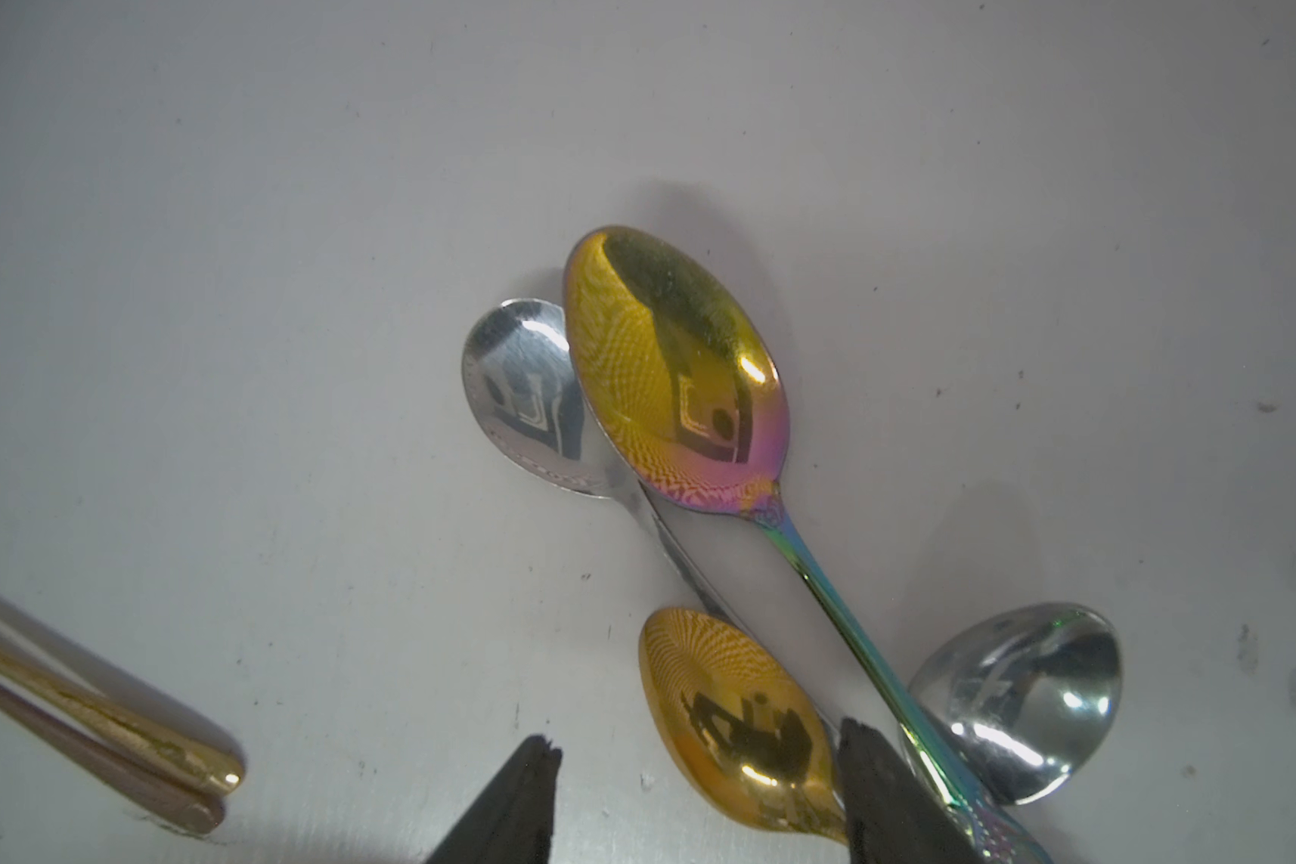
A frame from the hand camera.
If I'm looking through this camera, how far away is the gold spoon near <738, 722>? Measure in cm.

11.2 centimetres

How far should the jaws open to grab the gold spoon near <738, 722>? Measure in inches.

1.3 inches

